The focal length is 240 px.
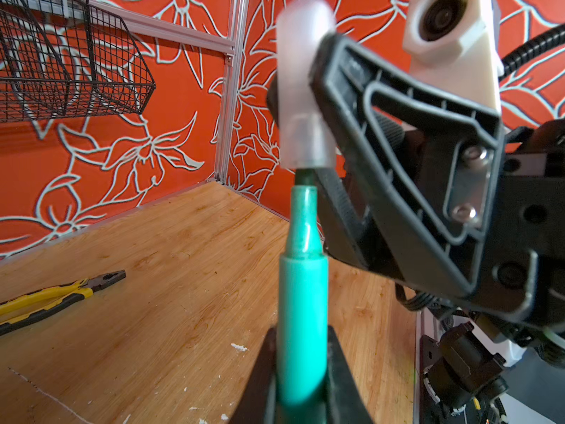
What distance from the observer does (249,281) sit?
0.531 meters

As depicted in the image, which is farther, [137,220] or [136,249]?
[137,220]

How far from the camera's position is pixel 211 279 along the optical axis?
51.4 cm

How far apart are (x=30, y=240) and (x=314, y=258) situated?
65.9 cm

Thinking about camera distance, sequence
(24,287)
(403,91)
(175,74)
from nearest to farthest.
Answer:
(403,91), (24,287), (175,74)

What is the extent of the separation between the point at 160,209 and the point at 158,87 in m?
0.284

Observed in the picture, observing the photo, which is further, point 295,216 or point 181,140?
point 181,140

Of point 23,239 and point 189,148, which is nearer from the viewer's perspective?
point 23,239

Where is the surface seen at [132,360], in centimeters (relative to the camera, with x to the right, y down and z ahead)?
(-21.9, 20.4, 36.9)

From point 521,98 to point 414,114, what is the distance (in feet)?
2.030

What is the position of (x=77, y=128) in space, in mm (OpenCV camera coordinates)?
(-397, -153, 481)

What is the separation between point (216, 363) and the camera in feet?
1.275

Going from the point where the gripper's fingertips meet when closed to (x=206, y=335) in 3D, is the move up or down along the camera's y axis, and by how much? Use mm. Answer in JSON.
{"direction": "down", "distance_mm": 149}

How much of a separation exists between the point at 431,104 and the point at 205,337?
1.471 ft

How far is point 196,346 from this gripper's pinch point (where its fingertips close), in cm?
37.4

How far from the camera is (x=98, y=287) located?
1.428ft

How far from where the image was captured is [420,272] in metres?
0.079

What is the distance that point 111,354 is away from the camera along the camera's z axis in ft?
1.214

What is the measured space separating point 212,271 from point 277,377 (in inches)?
19.17

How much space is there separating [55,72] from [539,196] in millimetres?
615

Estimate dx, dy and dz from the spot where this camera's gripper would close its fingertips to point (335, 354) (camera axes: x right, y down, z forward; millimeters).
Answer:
(14, -2, -13)

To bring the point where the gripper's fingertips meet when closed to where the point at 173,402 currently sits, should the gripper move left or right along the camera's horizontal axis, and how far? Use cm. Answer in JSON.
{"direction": "left", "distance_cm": 15.2}

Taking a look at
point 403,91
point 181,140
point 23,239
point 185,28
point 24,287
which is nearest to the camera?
point 403,91

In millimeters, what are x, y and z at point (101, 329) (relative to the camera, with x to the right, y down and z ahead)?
(-282, 171, 394)

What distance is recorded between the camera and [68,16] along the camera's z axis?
14.86 inches

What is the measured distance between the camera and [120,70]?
489 mm

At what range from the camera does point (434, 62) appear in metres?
0.117
